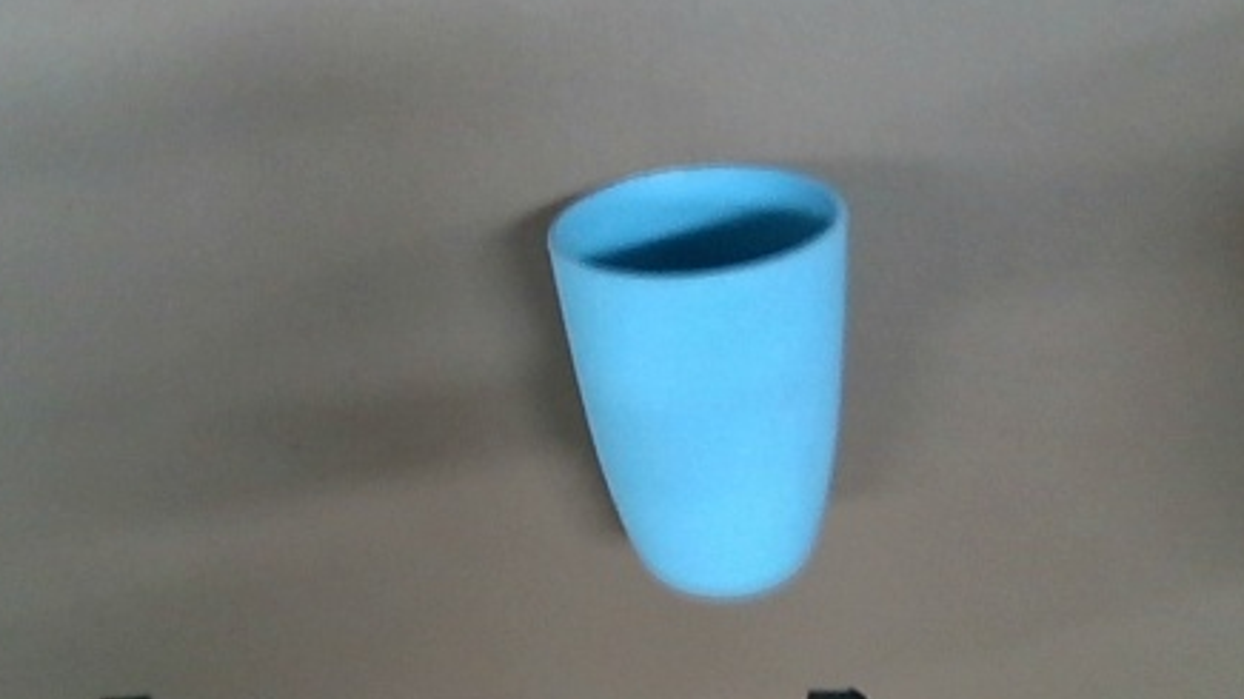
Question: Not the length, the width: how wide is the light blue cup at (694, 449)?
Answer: ~7.0 centimetres

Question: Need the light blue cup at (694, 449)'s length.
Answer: ~12.4 centimetres

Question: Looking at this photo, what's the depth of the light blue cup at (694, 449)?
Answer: ~29.0 centimetres

